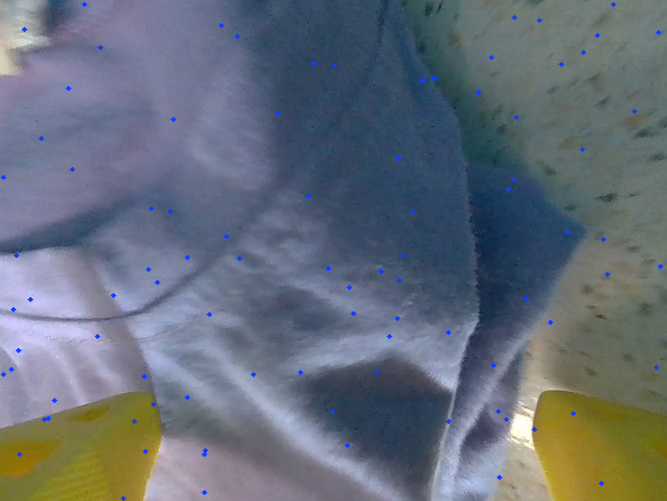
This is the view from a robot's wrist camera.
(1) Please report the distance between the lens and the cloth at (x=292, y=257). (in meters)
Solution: Estimated at 0.089 m.
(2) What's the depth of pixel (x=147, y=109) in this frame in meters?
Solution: 0.102 m, roughly.
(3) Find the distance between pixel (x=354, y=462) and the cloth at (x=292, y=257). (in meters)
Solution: Somewhere around 0.044 m.
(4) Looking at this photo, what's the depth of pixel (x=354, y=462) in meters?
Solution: Pixel (x=354, y=462) sits about 0.090 m away.
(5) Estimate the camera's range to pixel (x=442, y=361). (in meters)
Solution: Around 0.088 m.
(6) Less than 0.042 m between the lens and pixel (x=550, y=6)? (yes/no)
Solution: No
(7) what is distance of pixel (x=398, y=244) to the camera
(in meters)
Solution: I'd say 0.085 m.
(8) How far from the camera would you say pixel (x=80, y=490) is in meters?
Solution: Its depth is about 0.069 m.
